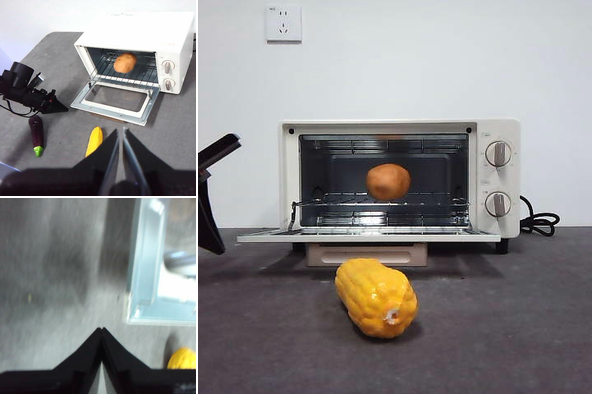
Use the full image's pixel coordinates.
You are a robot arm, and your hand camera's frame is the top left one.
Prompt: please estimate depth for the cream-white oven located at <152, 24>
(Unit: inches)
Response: about 24in

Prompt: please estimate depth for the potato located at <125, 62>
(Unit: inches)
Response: about 24in

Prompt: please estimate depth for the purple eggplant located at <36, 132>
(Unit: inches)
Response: about 25in

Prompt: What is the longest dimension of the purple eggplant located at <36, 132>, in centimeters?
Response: about 15cm

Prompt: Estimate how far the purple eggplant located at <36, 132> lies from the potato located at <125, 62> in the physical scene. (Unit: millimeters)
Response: about 392mm

